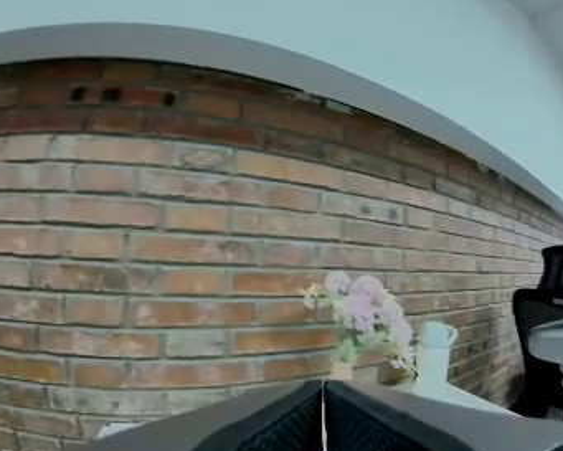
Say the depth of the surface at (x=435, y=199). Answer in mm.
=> 635 mm.
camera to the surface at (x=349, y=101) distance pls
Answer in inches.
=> 20.6 in.
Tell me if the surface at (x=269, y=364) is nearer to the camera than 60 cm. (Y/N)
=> Y.
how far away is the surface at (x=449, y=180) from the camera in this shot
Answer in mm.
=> 664 mm.
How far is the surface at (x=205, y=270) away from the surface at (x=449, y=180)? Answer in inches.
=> 28.4 in.
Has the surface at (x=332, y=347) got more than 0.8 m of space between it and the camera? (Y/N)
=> N.
